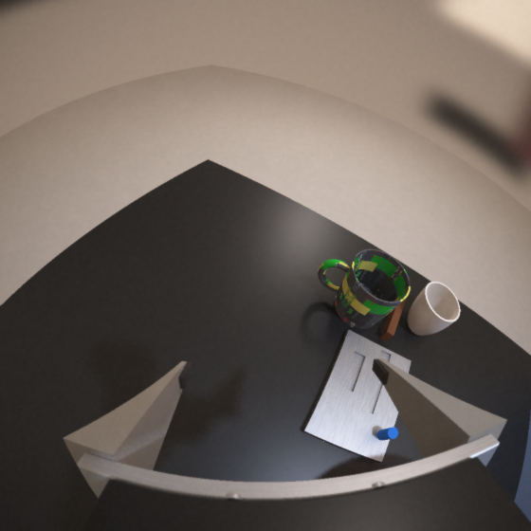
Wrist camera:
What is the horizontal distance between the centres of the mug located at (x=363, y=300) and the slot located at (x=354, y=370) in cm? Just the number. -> 10.1
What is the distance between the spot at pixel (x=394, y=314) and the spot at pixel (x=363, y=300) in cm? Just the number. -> 8.6
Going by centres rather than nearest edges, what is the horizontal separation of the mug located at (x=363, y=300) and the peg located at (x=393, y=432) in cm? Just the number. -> 18.1
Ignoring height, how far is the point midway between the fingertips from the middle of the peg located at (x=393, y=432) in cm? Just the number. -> 15.2
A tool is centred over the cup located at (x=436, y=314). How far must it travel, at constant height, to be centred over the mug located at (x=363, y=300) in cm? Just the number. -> 10.7
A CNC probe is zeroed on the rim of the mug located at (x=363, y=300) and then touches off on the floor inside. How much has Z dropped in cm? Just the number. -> 6.9
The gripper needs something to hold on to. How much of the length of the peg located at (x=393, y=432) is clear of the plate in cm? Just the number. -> 2.4
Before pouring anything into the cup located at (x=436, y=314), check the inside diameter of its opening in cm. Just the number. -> 6.1
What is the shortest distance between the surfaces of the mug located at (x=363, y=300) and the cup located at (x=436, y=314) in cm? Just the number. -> 3.3
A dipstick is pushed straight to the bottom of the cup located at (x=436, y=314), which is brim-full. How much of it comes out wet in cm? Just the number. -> 6.0
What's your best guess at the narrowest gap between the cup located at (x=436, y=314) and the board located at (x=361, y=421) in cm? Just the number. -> 4.7
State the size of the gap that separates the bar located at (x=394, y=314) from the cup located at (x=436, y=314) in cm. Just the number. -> 1.2
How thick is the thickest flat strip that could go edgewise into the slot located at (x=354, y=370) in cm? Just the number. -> 1.6
